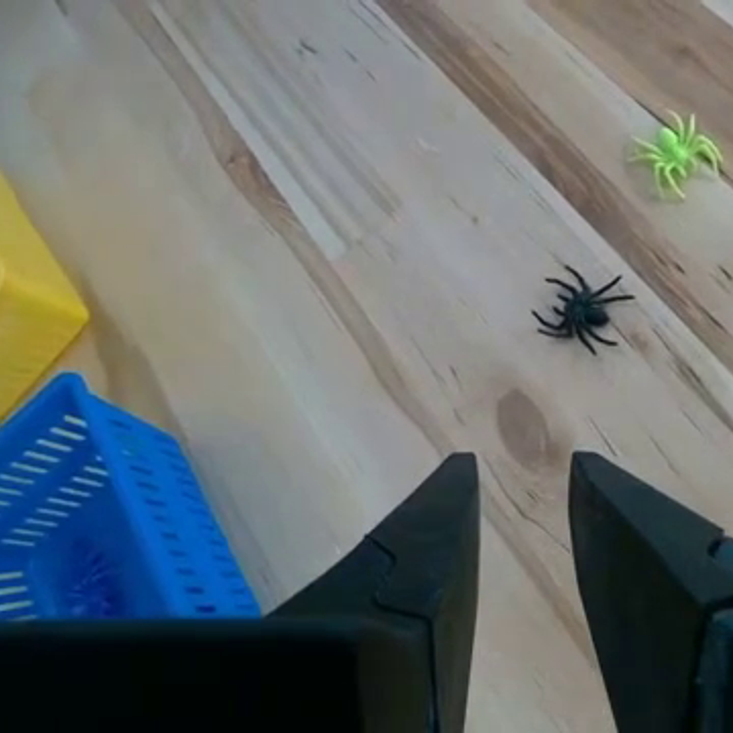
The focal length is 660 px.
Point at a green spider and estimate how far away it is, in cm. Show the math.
Position in the image: (681, 149)
Opposite edges: (654, 172), (703, 135)
Apparent size = sqrt((703 - 654)^2 + (172 - 135)^2) = 61 px
Physical size: about 2.2 cm
Distance from the camera = focal length * physical size / apparent size = 660 * 2.2 / 61 = 23.8 cm
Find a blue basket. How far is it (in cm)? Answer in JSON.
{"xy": [64, 530], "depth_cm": 28.4}
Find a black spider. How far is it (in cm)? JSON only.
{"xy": [585, 316], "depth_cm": 23.5}
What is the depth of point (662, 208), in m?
0.237
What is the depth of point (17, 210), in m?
0.332
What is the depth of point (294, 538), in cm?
25.3
